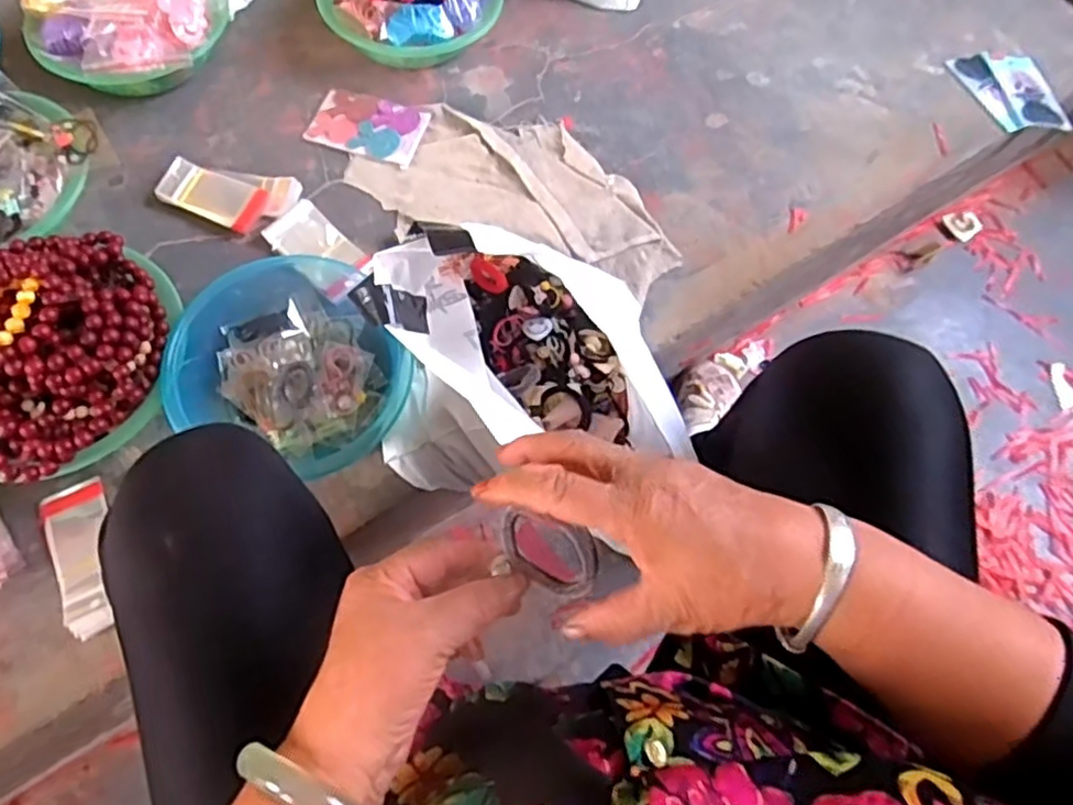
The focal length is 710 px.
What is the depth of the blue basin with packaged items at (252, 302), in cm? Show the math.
Opposite edges: (160, 369), (415, 369)
Physical size ≈ 25.1 cm
Size in pixels = 415 − 160 = 255 px
Depth = focal length × physical size / size in pixels = 710 × 25.1 / 255 = 69.9 cm
